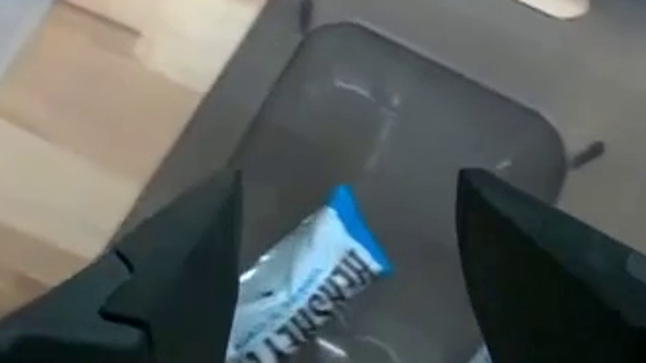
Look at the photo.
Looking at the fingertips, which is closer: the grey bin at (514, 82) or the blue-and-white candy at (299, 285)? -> the blue-and-white candy
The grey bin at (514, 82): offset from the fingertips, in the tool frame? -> right by 7.3 cm; down by 2.9 cm; forward by 14.5 cm
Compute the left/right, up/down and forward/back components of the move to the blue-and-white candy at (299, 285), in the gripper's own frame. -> left by 1.3 cm; down by 7.3 cm; forward by 7.4 cm
